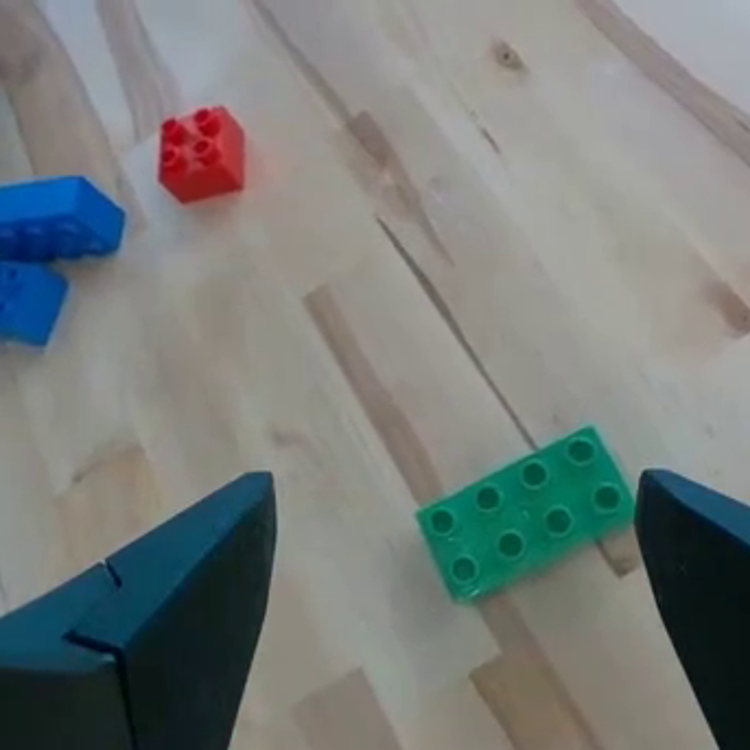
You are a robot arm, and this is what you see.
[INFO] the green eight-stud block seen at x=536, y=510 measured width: 3 centimeters
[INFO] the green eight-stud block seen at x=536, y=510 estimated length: 6 centimeters
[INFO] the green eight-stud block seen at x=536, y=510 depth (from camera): 22 centimeters
